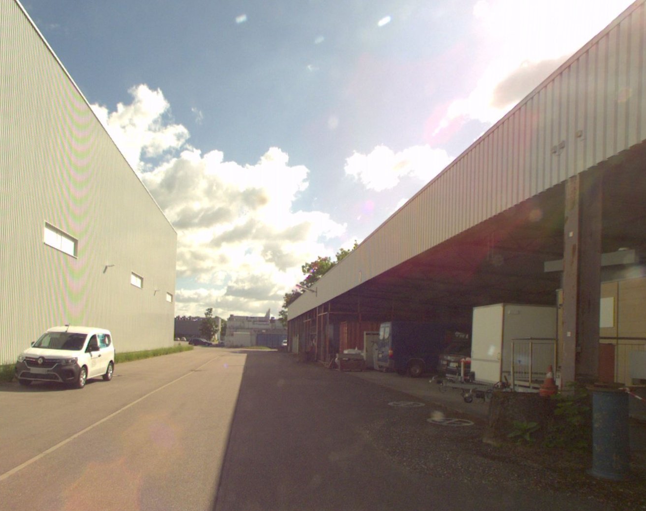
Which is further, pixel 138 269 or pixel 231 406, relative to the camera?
pixel 138 269

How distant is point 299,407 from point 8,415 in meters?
5.96

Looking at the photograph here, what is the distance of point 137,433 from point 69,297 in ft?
63.6

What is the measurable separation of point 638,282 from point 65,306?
23273 mm

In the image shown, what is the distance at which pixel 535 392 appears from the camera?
7.51 meters

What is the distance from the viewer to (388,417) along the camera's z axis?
364 inches

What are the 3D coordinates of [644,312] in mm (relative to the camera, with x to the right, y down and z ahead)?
(5347, 1037, 8914)

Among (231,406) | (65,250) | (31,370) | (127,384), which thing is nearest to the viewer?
(231,406)

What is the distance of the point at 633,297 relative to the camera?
30.1 ft

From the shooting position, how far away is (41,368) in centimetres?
1166

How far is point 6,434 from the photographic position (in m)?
6.54

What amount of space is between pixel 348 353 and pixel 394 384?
9.99 metres

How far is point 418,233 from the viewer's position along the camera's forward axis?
46.3 feet

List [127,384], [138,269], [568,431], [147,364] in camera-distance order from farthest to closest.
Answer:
[138,269]
[147,364]
[127,384]
[568,431]

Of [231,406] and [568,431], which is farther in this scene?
[231,406]

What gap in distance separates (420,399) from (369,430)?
472 centimetres

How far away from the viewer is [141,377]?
1750 centimetres

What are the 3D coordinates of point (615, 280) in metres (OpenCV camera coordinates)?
(5.24, 0.55, 9.64)

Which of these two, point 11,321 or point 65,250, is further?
point 65,250

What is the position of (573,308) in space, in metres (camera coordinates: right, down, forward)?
(3.52, 0.81, 7.42)

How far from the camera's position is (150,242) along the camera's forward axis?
142 ft

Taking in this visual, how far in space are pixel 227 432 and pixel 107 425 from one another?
2.37m

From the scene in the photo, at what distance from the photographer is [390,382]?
16848 mm
